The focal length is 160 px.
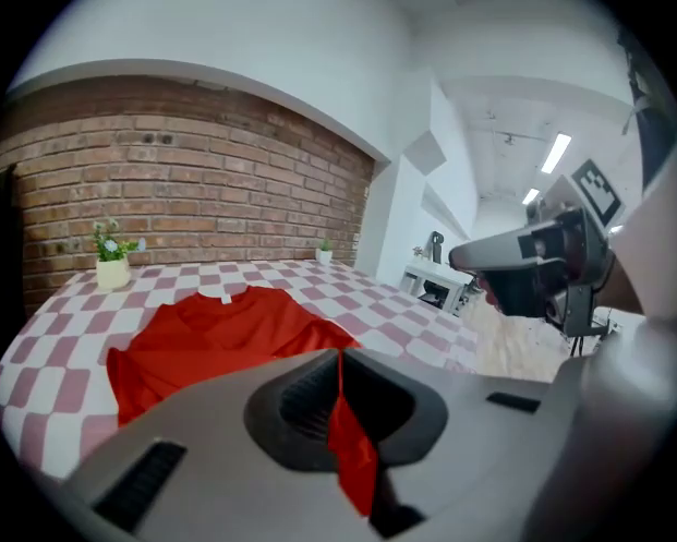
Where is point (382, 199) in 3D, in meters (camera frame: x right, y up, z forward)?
(0.271, 0.447, 0.963)

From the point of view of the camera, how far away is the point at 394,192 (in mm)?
899

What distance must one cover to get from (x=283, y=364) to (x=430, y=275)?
138.9 cm

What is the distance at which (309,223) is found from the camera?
0.815 metres

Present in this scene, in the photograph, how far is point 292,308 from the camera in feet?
1.198

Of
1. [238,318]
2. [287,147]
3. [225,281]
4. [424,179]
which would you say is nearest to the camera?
[238,318]

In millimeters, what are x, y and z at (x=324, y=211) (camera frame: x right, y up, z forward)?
(-75, 321, 852)

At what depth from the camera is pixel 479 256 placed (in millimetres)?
116

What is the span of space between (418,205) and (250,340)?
1321 mm

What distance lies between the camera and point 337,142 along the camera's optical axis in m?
0.744

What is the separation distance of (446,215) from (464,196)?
35.02 inches

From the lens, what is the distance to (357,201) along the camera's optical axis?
986mm

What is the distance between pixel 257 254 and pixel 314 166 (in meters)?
0.499

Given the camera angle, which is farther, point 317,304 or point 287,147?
point 287,147

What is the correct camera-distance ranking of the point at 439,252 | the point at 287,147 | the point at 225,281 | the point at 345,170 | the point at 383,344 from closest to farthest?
the point at 383,344 → the point at 225,281 → the point at 287,147 → the point at 345,170 → the point at 439,252

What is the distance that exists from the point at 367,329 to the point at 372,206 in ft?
2.820

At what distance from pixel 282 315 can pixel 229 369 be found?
0.501ft

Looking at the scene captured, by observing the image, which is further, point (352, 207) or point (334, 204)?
point (352, 207)

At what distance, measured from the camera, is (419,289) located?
210.8 cm

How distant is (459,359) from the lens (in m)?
0.306

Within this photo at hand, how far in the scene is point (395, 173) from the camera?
0.876 metres

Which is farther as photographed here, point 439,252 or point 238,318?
point 439,252

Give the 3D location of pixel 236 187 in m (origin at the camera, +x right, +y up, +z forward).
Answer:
(-0.392, 0.322, 0.534)
